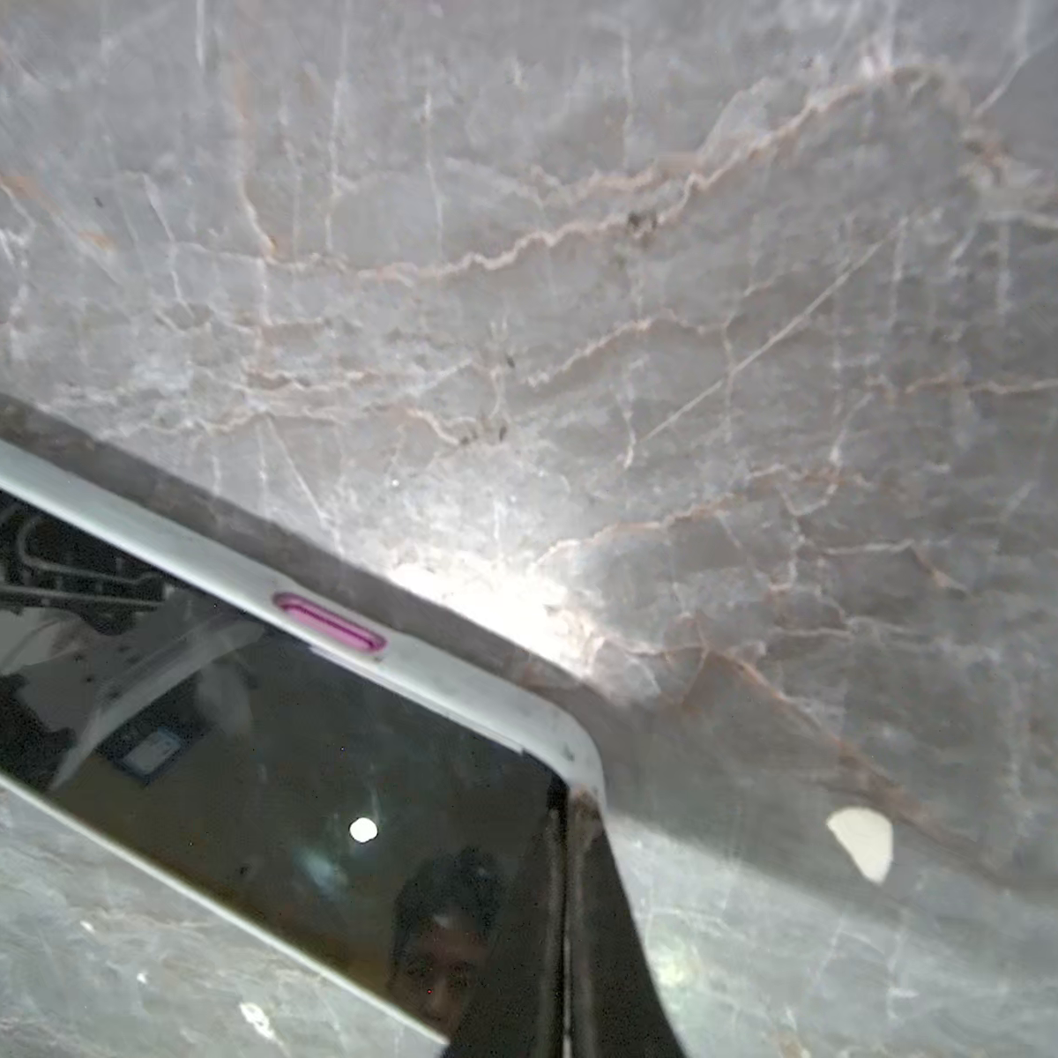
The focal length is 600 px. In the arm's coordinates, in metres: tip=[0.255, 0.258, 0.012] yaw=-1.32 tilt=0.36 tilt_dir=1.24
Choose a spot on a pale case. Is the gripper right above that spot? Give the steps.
Pale case: at (478, 686)
Where the gripper would land: (580, 797)
Error right in the image ≈ -0.016 m
Error up in the image ≈ 0.021 m
Image right, in the arm's axes = (cos(yaw), sin(yaw)) = (cos(-1.32), sin(-1.32)) = (0.248, -0.969)
Image up, in the arm's axes = (-sin(yaw), cos(yaw)) = (0.969, 0.248)
Move = error right × image right + error up × image up = -0.016 × (0.248, -0.969) + 0.021 × (0.969, 0.248) = (0.016, 0.021) m
Target = tip + move = (0.255, 0.258) + (0.016, 0.021) = (0.271, 0.279) m
Distance to move = √(0.016² + 0.021²) = 0.026 m
Lined up (within 0.02 m)? 0.026 ≥ 0.02, so no
